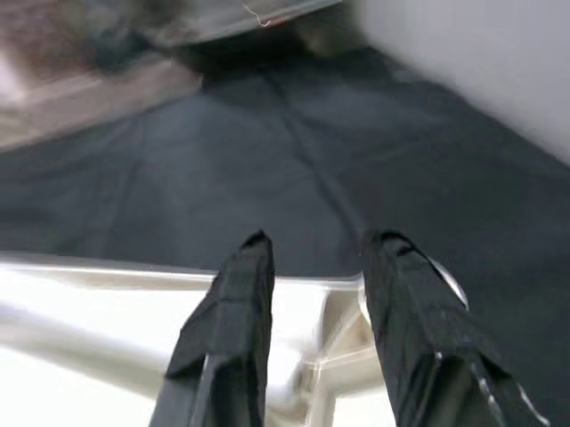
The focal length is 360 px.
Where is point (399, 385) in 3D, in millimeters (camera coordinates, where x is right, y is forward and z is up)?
(24, 70, -35)

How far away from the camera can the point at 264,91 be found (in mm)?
548

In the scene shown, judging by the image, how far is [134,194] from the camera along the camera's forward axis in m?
0.41

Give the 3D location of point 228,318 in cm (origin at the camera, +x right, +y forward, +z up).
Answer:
(-0.9, 6.5, -2.0)

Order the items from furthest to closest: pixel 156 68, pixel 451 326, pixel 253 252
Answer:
1. pixel 156 68
2. pixel 253 252
3. pixel 451 326

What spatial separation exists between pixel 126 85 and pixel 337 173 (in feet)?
2.86

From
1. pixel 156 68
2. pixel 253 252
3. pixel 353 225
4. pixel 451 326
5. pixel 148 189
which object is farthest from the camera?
pixel 156 68

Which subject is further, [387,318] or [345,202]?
[345,202]

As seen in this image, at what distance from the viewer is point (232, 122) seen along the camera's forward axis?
1.618ft

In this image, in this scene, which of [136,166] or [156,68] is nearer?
[136,166]

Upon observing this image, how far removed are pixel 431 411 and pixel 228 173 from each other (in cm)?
35.9

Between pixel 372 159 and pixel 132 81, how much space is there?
86.3 cm

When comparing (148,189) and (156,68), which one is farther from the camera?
(156,68)

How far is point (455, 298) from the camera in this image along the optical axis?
2.72 inches

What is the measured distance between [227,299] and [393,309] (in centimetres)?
3.5

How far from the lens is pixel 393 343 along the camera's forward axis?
74mm

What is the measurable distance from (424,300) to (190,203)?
33.3 cm

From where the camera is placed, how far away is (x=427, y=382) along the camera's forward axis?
0.06 metres

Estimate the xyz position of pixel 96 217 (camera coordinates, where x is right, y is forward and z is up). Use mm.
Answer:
(-201, 394, -10)

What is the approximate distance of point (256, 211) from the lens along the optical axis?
1.125 feet

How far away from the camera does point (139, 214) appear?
38.1cm

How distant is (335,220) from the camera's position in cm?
31.1
